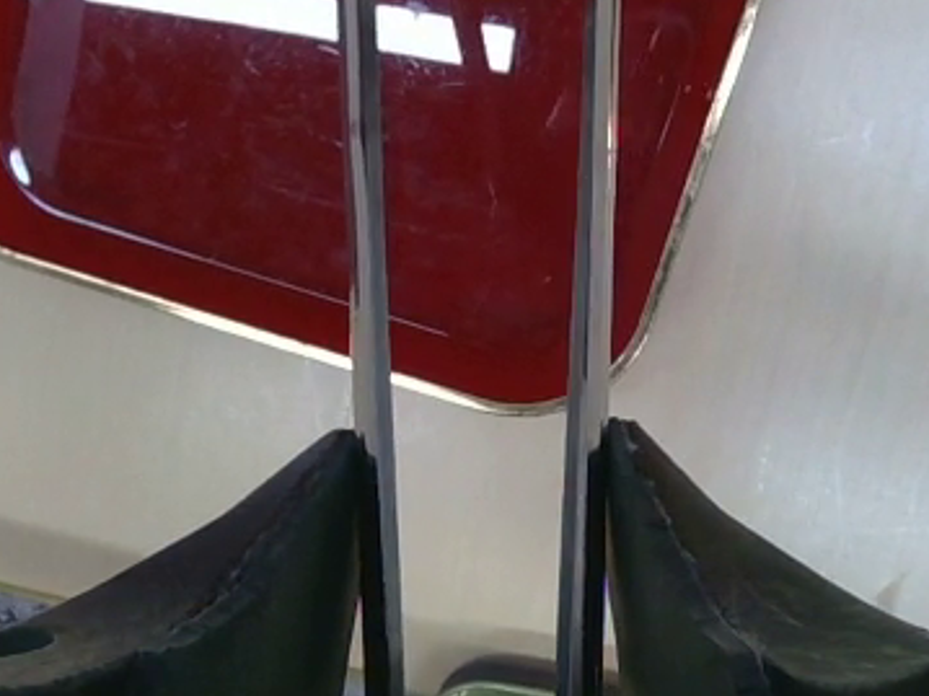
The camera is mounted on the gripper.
Is the red tray at (x=133, y=107) within the 30 cm mark from the gripper's fingertips when measured in a straight line? Return JSON.
Answer:
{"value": true}
Is the long metal tweezers at (x=355, y=91) offset to the right relative to the end effector? Return JSON.
Answer:
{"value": false}
do the fingertips overshoot the long metal tweezers at (x=355, y=91) when the gripper goes 20 cm forward? Return JSON.
Answer:
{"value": true}
